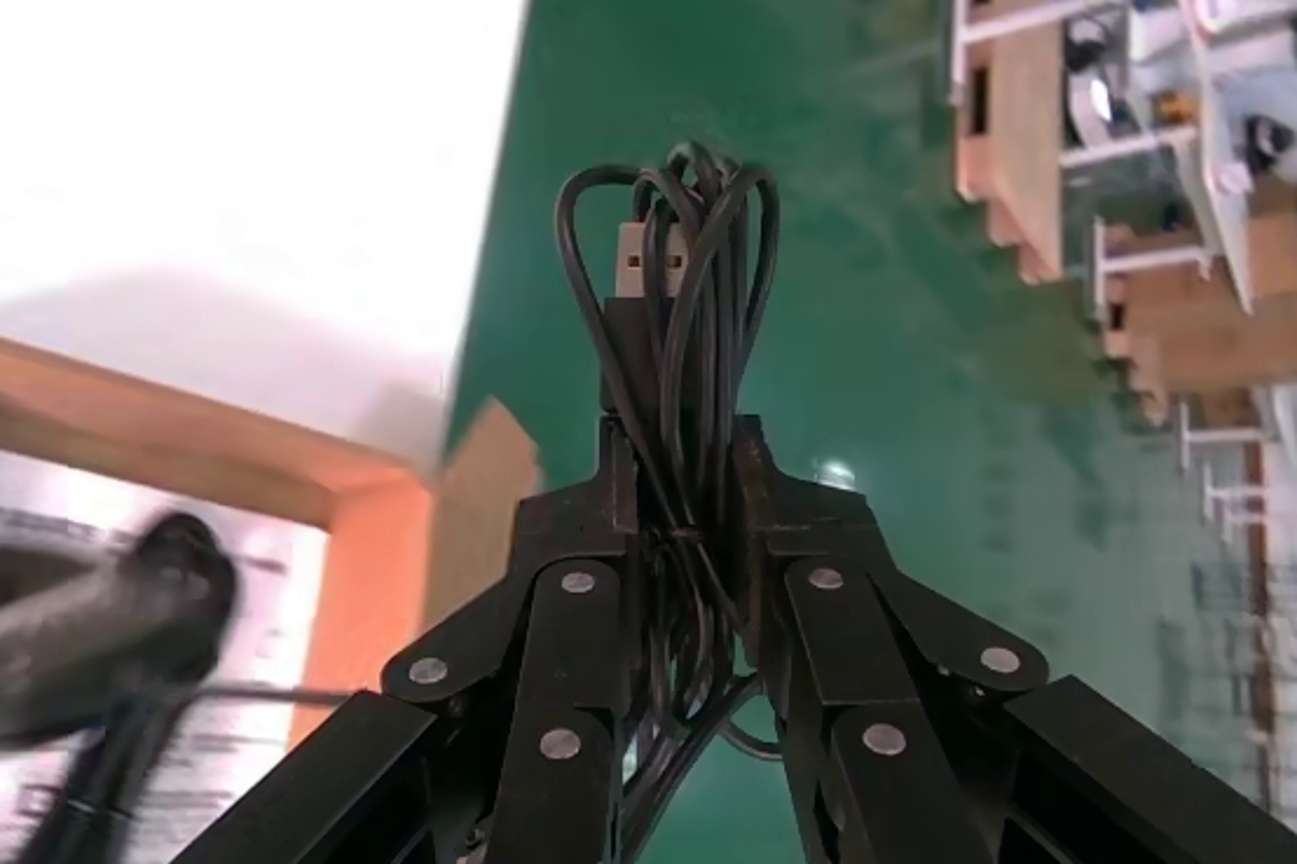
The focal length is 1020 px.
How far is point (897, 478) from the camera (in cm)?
280.9
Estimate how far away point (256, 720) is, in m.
0.393
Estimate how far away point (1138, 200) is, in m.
4.825
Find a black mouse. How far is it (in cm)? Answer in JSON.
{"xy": [8, 635], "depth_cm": 30.2}
